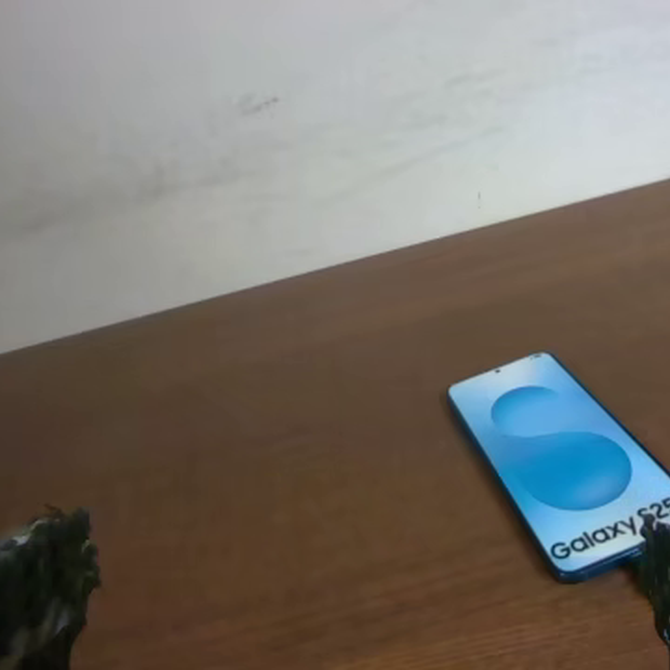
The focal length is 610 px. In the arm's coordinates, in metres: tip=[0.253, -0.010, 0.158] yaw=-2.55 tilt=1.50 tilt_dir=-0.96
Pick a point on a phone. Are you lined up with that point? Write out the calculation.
Phone: at (585, 481)
Spot straight below the gripper: below the image
Offset right in the image ≈ 0.065 m
Offset up in the image ≈ 0.158 m
Image right, in the arm's axes = (cos(yaw), sin(yaw)) = (cos(-2.55), sin(-2.55)) = (-0.830, -0.558)
Image up, in the arm's axes = (-sin(yaw), cos(yaw)) = (0.558, -0.830)
Move = offset right · image right + offset up · image up = 0.065 · (-0.830, -0.558) + 0.158 · (0.558, -0.830) = (0.034, -0.167) m
Target = tip + move = (0.253, -0.010) + (0.034, -0.167) = (0.287, -0.177) m
Length of the move = √(0.034² + (-0.167)²) = 0.170 m
Lined up (within 0.02 m)? 0.170 ≥ 0.02, so no
